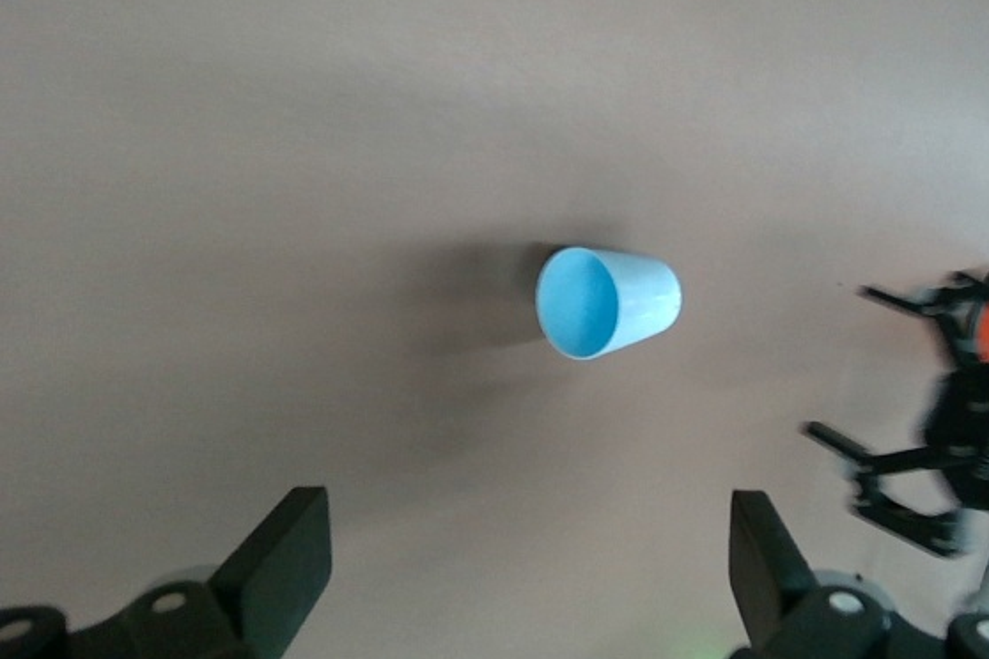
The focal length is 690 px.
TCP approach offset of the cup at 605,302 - 27.0 centimetres
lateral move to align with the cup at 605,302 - 3.0 centimetres to the right
